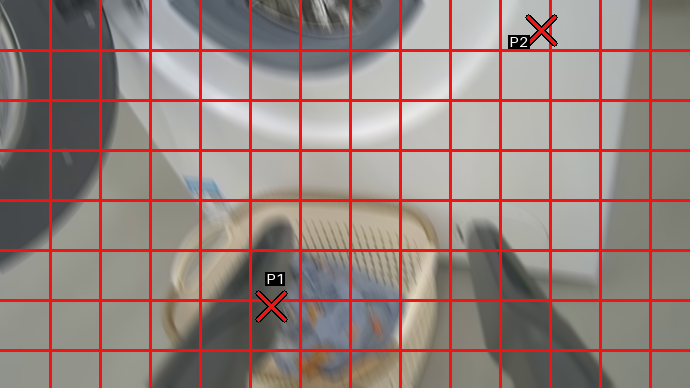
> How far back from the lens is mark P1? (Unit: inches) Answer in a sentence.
Measured from the camera, mark P1 is 3.2 in away.
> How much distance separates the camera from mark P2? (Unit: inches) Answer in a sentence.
In camera coordinates, mark P2 has a depth of 12.1 in.
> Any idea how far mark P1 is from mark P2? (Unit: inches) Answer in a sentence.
The Euclidean distance from mark P1 to mark P2 measures 12.1 in.
